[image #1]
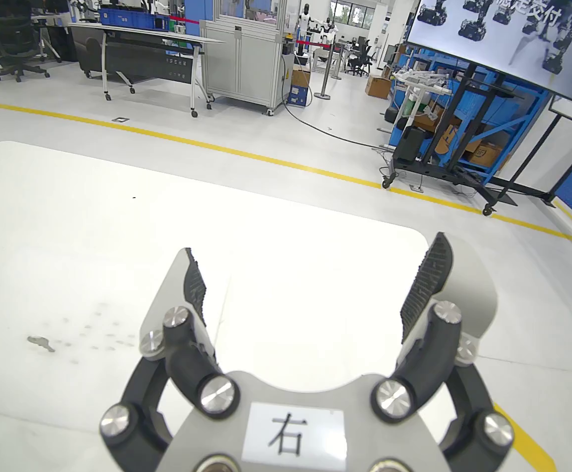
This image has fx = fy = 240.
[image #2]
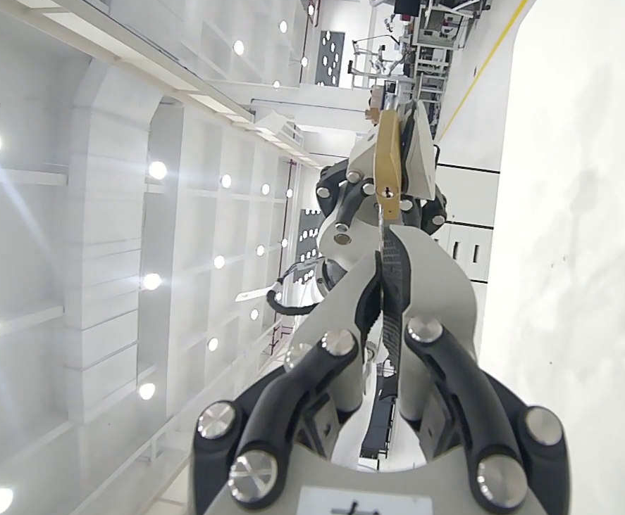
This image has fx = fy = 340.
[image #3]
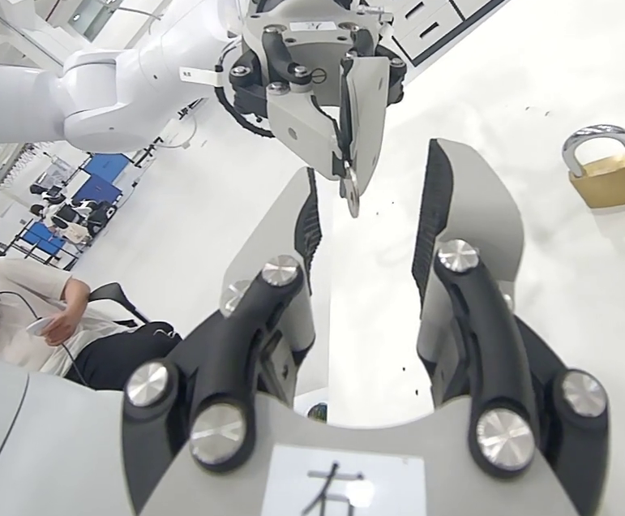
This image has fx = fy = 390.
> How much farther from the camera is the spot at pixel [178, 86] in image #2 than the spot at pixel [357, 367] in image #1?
3.47 metres
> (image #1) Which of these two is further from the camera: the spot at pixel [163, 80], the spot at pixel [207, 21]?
the spot at pixel [163, 80]
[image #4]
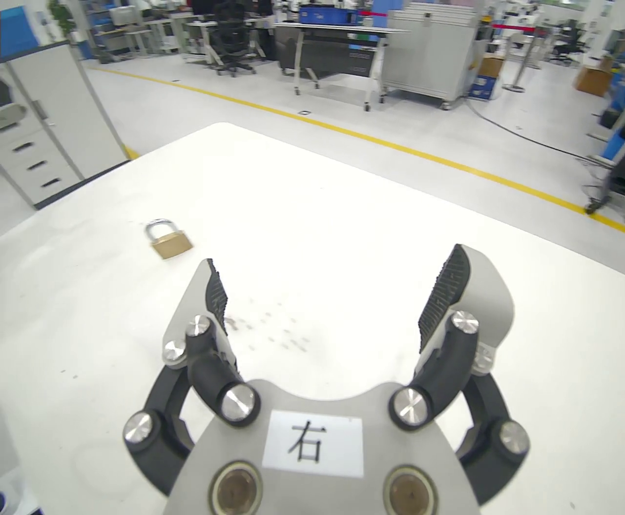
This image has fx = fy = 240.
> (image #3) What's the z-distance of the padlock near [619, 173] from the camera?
~0.19 metres
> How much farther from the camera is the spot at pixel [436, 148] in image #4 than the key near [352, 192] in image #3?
1.86 metres
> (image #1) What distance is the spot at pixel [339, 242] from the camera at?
~0.44 metres
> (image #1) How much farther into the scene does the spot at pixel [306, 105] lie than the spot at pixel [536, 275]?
~2.35 metres
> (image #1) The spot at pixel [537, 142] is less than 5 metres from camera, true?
yes
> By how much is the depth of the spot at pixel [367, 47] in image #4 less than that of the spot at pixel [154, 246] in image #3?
1.55 metres
